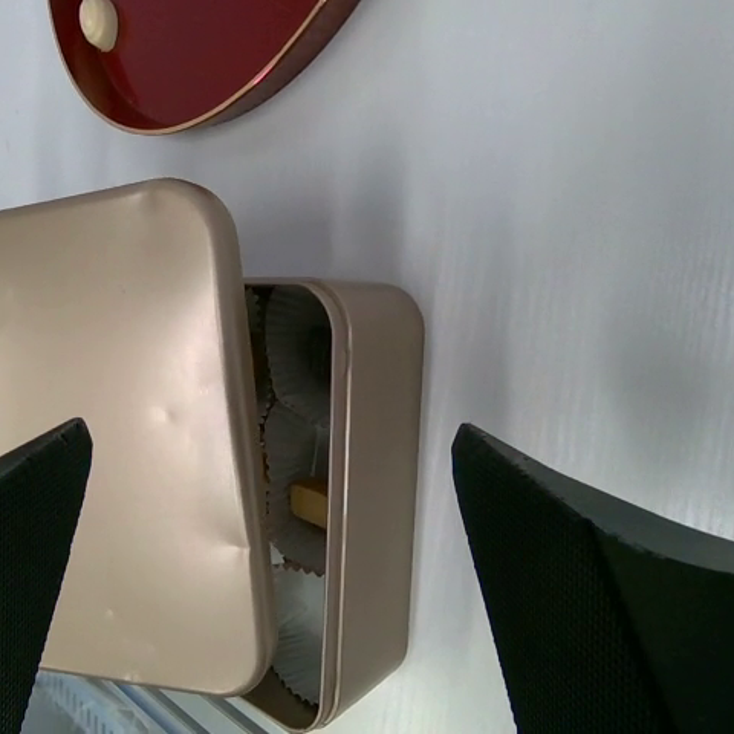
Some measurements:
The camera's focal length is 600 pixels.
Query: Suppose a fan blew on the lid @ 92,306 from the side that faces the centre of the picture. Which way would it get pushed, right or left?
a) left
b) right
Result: a)
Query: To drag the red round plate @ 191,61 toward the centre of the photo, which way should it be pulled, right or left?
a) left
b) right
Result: b)
